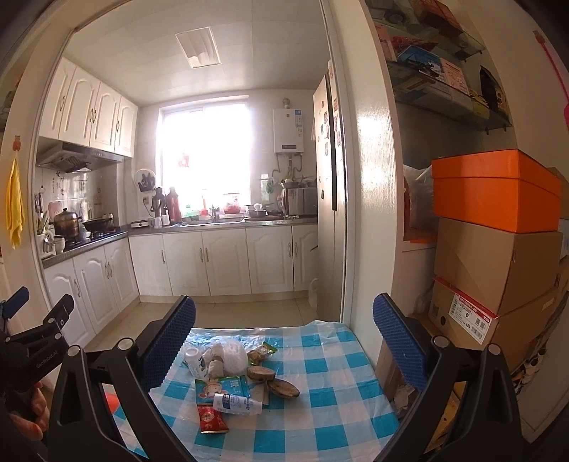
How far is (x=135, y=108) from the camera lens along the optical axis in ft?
6.015

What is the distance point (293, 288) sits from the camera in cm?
204.1

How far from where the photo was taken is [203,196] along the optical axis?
2343 millimetres

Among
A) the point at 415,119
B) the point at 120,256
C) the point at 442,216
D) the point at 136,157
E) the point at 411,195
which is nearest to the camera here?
the point at 442,216

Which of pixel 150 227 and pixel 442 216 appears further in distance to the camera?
pixel 150 227

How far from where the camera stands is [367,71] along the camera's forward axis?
0.397 metres

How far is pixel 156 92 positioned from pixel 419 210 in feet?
8.795

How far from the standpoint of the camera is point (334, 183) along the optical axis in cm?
116.0

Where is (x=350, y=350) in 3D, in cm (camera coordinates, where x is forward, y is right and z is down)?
(52.8, 17.8, 31.9)

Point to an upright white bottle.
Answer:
[194,361]

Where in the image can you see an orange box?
[498, 188]

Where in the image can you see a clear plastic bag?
(231,352)

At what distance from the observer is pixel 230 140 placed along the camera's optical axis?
7.566ft

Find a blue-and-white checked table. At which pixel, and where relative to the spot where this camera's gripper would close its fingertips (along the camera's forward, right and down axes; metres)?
[320, 419], offset (0.181, 0.066, 0.322)

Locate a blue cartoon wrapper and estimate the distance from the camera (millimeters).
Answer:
[222, 386], 383 millimeters

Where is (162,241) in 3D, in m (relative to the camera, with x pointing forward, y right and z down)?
(1.834, -1.165, 0.057)

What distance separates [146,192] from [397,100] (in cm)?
254.7

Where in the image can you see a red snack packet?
(212,419)

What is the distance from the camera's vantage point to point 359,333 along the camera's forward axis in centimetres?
58.5

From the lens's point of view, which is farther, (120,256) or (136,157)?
(136,157)

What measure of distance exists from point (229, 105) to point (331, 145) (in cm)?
177.4

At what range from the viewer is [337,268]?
1.179 metres

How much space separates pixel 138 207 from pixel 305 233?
194.1 cm
